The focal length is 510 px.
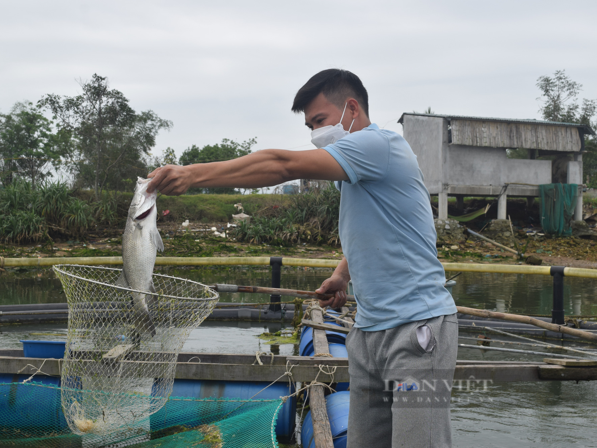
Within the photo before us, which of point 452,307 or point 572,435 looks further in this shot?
point 572,435

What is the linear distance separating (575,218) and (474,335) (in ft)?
57.7

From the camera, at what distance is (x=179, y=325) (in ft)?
10.4

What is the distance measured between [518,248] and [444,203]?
3563 mm

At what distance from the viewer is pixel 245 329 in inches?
275

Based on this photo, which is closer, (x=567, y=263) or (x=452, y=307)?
(x=452, y=307)

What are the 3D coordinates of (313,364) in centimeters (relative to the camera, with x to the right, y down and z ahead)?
(11, 102, 369)

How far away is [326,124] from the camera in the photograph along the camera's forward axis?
2323 millimetres

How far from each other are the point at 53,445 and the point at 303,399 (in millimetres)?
1919

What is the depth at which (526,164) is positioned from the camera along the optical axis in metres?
21.7

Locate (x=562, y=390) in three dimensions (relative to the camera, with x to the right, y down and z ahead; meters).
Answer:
(2.51, 1.58, 4.91)

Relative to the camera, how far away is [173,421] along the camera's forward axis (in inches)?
141

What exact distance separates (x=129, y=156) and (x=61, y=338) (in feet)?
54.7

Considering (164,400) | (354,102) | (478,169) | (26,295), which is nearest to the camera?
(354,102)

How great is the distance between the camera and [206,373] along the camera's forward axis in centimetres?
380

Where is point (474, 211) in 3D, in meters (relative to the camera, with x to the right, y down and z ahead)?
(7.79, -0.55, 22.80)

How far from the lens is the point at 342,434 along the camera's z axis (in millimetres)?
3058

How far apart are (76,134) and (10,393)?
20.0m

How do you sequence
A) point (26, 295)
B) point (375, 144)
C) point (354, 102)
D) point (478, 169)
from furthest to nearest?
1. point (478, 169)
2. point (26, 295)
3. point (354, 102)
4. point (375, 144)

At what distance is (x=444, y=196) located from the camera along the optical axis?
822 inches

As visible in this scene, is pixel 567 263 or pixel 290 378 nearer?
pixel 290 378

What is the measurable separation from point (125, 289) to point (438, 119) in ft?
65.7

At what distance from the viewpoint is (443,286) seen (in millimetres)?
1975
